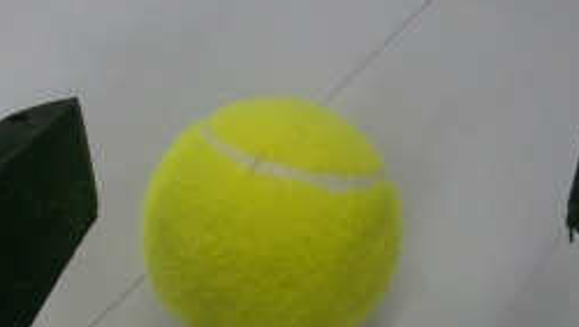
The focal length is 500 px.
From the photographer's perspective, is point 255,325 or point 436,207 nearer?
point 255,325

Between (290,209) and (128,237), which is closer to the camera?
(290,209)

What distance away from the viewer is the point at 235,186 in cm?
10.4

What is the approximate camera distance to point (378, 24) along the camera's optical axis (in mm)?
199

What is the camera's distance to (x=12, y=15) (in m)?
0.198

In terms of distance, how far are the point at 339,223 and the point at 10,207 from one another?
6.1cm

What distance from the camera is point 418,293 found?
0.158 metres

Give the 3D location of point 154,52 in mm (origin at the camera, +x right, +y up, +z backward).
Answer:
(-51, 42, -192)

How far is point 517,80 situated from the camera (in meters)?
0.190

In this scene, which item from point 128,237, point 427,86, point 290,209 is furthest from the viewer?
point 427,86

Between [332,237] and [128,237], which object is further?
[128,237]

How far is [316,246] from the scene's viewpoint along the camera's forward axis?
103 millimetres

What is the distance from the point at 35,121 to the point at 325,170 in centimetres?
5.6

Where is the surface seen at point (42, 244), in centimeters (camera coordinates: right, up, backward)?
(-3.7, -1.2, -7.7)

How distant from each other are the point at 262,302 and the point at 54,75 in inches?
5.17

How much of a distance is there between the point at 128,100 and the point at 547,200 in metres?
0.152

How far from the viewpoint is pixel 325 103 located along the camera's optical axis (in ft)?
0.605

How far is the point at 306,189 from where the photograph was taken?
0.105 m

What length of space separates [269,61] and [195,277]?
10.6 centimetres

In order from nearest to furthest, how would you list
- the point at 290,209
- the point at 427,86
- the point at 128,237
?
the point at 290,209
the point at 128,237
the point at 427,86

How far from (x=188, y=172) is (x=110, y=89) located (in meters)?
0.092

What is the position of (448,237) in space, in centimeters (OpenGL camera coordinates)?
(5.3, -2.5, -16.5)

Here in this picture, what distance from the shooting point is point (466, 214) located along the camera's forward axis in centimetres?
16.8
